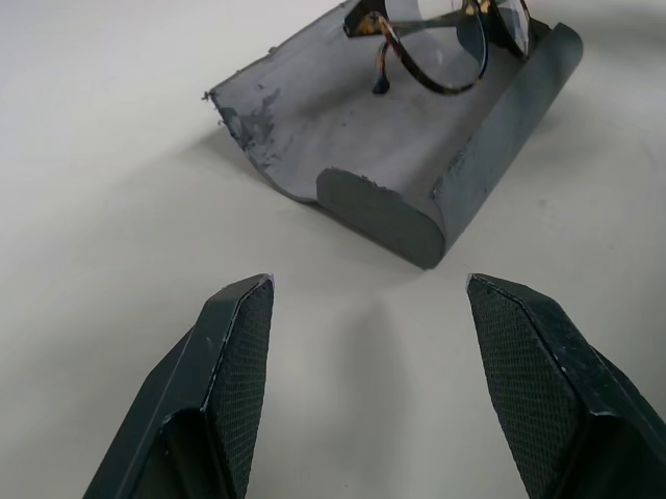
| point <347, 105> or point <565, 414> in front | Point <565, 414>. |
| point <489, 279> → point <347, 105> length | 5.6 inches. |
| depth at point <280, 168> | 7.3 inches. |
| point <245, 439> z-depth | 2.9 inches. |
